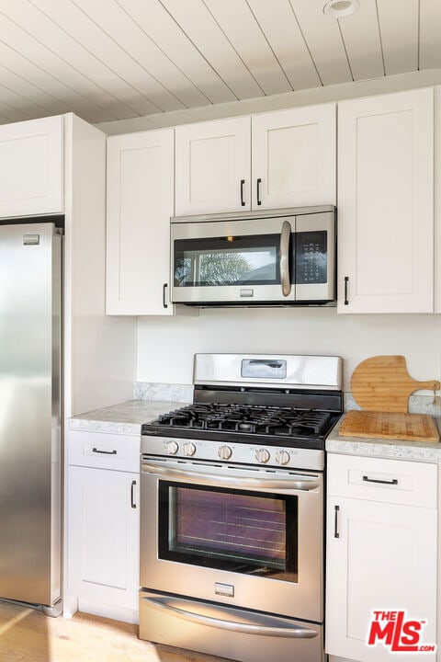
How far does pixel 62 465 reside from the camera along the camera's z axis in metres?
2.40

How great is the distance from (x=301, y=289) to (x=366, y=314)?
1.60 feet

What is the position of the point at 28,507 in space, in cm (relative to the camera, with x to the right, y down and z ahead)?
(-88, 81, 239)

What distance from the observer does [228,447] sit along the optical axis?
2.08 m

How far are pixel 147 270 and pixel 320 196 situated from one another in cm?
91

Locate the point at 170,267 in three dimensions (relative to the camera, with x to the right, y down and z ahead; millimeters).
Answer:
(-241, -307, 2504)

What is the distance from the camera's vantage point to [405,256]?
2162 mm

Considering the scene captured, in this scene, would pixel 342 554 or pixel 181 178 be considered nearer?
pixel 342 554

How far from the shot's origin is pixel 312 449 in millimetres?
1975

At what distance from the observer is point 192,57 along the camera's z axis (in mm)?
2291

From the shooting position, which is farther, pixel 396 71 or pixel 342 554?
pixel 396 71

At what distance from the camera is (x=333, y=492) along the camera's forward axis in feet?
6.48

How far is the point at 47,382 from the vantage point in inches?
92.1

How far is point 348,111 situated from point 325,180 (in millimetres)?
300

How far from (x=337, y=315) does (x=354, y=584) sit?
120cm

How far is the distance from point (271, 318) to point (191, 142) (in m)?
0.95

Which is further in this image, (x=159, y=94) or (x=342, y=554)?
(x=159, y=94)

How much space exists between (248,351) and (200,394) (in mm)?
344

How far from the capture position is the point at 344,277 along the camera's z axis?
7.39ft

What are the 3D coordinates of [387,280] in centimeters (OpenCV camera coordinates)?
(70, -21, 219)

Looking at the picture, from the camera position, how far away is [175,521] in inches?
86.6
